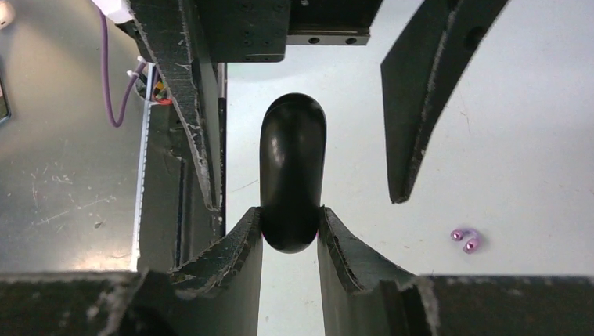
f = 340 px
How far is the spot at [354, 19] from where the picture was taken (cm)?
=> About 17.5 centimeters.
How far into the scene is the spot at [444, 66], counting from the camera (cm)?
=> Looks like 13.3 centimeters.
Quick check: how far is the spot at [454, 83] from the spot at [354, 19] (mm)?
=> 66 millimeters
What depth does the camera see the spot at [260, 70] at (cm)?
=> 48.7 centimeters, roughly.
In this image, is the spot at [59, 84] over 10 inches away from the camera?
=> yes
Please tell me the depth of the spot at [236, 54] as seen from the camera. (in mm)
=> Depth: 176 millimeters.
